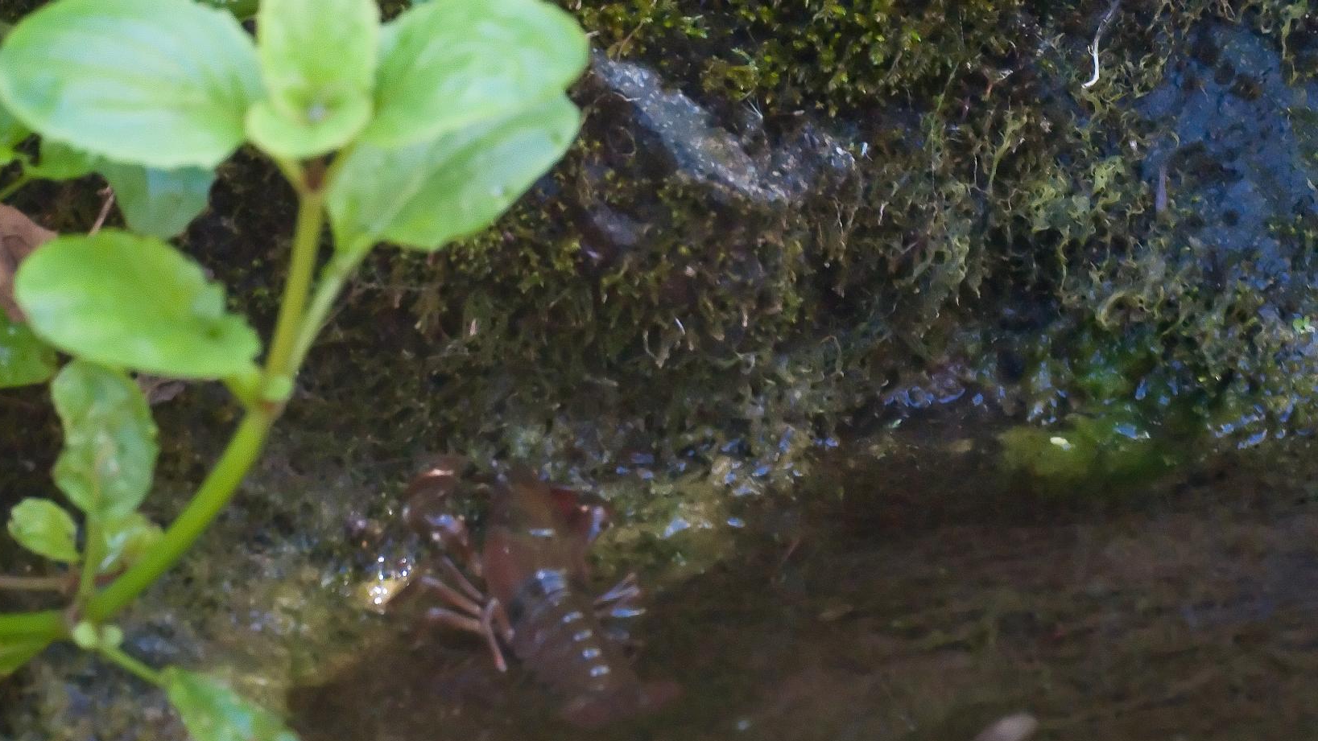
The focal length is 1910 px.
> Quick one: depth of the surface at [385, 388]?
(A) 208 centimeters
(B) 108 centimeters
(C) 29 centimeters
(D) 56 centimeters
(D)
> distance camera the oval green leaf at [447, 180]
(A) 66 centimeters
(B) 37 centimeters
(B)
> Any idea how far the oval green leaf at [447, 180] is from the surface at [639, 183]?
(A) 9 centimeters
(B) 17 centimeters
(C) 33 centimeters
(B)
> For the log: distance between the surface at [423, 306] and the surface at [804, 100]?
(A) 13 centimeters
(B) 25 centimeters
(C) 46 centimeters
(A)
